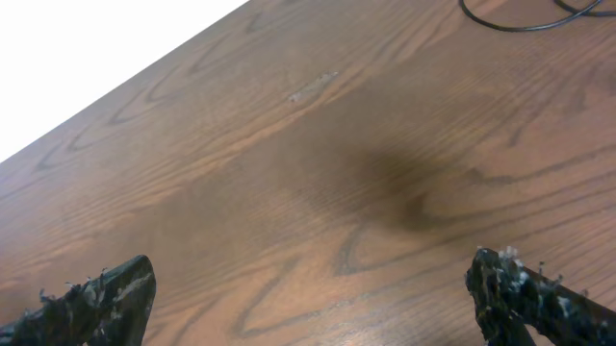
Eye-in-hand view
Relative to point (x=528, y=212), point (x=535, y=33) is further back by 0.076 m.
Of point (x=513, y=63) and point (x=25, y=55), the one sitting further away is point (x=25, y=55).
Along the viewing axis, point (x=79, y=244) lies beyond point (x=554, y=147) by 0.195 m.
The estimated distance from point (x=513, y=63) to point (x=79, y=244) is 0.678 m.
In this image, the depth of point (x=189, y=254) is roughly 0.419 m.
